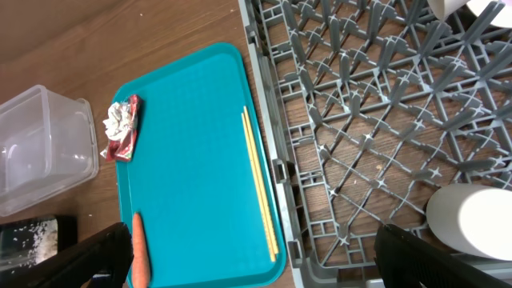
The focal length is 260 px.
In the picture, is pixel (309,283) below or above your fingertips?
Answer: Below.
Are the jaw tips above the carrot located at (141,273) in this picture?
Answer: Yes.
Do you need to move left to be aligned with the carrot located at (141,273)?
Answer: Yes.
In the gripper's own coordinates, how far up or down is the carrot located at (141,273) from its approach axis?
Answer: 31.8 centimeters down.
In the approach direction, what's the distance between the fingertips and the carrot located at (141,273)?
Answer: 23.7 centimeters.
